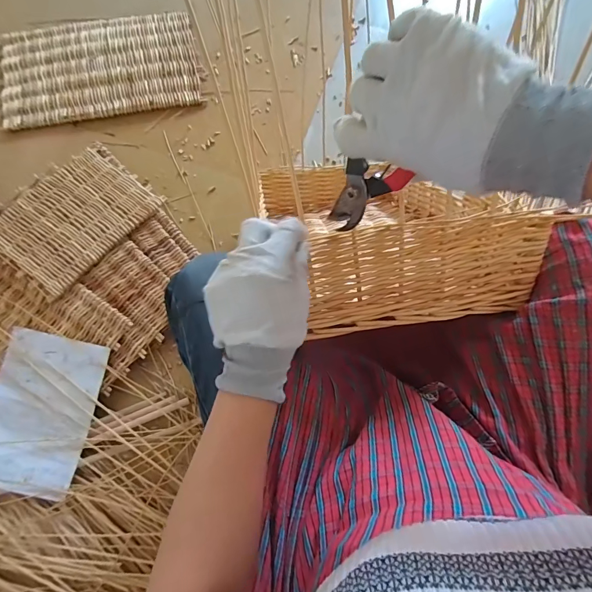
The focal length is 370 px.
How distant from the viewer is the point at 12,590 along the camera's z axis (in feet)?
2.172

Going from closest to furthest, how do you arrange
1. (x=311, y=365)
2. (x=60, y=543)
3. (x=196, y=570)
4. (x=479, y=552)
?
(x=479, y=552) < (x=196, y=570) < (x=311, y=365) < (x=60, y=543)

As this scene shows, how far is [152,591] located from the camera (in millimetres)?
288

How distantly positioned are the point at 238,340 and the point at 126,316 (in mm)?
592

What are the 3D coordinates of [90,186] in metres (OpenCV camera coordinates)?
(-0.494, -0.262, 0.880)

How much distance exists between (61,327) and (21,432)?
0.225 meters

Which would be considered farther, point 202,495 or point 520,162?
point 202,495

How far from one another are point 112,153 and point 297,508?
3.100 feet

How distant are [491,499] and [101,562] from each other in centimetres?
76.1

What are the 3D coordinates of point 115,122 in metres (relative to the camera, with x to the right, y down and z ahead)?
(-0.479, -0.459, 0.974)

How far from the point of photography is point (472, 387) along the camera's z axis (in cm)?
46.6

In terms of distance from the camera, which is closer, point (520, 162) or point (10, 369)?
point (520, 162)

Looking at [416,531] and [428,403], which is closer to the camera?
[416,531]

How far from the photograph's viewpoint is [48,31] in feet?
3.349

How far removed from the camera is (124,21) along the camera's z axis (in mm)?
1033

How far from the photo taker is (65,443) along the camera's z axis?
29.20 inches

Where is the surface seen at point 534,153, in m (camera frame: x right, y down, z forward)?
(0.134, -0.080, 0.207)

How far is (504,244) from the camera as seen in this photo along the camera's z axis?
44.1 centimetres

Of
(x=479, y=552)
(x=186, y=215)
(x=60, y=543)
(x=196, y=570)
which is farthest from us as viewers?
(x=186, y=215)

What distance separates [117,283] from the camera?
0.834m

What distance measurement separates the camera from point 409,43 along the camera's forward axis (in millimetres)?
228

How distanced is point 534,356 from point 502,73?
34.4cm

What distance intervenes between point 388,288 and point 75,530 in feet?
2.589
